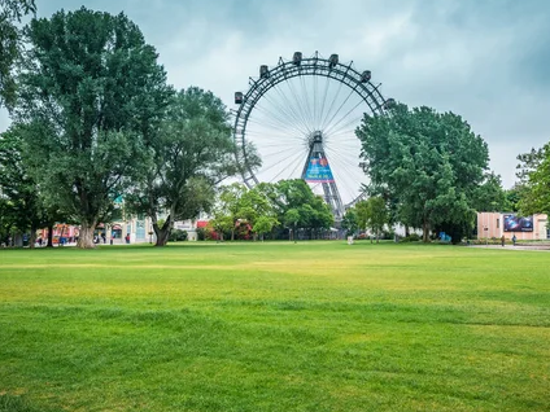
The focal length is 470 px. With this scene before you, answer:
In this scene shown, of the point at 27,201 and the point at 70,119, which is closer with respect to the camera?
the point at 70,119

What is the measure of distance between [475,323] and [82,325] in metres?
6.25

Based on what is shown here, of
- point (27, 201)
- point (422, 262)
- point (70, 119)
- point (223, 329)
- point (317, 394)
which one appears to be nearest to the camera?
point (317, 394)

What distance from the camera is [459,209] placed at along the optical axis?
47215mm

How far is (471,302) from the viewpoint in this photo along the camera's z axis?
30.3ft

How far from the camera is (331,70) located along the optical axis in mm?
70190

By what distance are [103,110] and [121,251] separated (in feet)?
40.4

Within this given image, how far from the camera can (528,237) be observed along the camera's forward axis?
7316 cm

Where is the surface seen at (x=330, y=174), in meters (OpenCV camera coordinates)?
(9.13, -5.20, 76.55)

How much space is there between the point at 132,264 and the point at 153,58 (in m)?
27.3

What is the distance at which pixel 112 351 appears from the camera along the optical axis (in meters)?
5.99

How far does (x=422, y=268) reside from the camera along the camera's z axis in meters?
17.5

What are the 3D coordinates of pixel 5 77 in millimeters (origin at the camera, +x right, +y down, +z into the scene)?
(-8176, -3928, 15163)

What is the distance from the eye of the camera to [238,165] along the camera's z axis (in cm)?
5707

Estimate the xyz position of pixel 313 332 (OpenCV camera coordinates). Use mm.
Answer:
(565, 1853, 6775)

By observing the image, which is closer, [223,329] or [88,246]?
[223,329]

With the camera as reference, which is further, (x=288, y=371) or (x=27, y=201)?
(x=27, y=201)

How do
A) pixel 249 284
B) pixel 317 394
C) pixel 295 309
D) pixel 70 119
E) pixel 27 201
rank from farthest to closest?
pixel 27 201 → pixel 70 119 → pixel 249 284 → pixel 295 309 → pixel 317 394

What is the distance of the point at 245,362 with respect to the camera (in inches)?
215

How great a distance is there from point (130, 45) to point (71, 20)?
187 inches

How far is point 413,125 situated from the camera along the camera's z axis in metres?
56.4

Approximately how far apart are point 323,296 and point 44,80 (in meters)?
35.2

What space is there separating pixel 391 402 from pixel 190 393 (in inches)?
74.6
